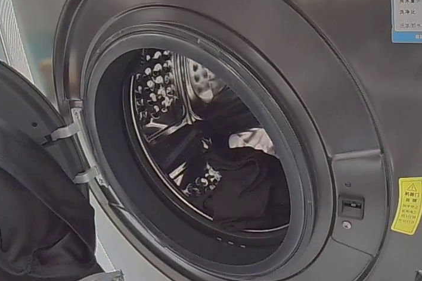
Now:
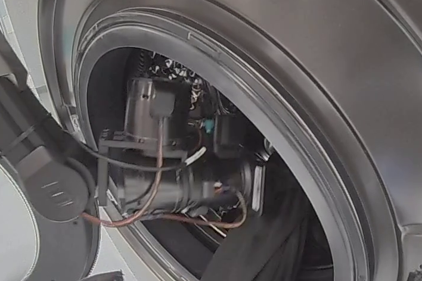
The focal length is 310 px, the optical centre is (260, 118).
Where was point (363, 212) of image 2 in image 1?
[305, 149]
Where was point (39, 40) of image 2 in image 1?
[53, 44]
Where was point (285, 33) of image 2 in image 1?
[256, 38]
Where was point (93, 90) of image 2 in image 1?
[102, 84]
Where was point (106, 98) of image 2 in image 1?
[110, 92]
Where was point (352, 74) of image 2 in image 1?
[293, 60]
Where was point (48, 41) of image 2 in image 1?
[63, 45]
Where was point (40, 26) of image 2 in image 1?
[57, 32]
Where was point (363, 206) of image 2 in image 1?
[305, 145]
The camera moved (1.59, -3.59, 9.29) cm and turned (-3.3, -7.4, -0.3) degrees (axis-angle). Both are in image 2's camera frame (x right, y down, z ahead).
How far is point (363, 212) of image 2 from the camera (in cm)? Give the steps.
In image 1: (305, 149)
Lens distortion: too large to triangulate
Depth ≈ 14.7 cm
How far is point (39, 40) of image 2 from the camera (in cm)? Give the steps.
In image 1: (53, 44)
Lens distortion: too large to triangulate
Depth ≈ 28.7 cm
